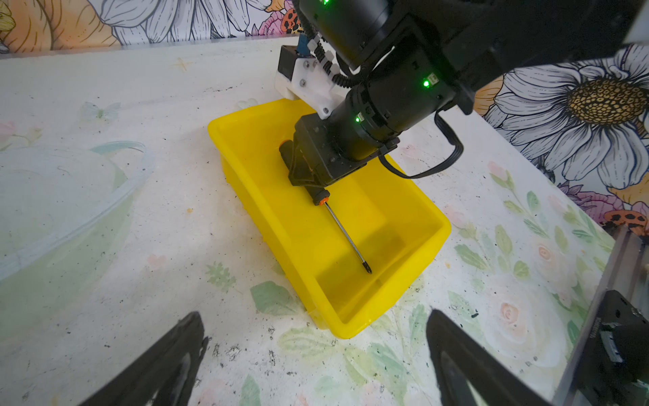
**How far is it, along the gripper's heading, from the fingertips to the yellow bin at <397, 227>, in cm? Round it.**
approx. 20 cm

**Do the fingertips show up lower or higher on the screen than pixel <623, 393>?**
higher

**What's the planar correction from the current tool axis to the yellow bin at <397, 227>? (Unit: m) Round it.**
0.11 m right, 0.09 m down

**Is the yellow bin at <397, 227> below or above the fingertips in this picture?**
above

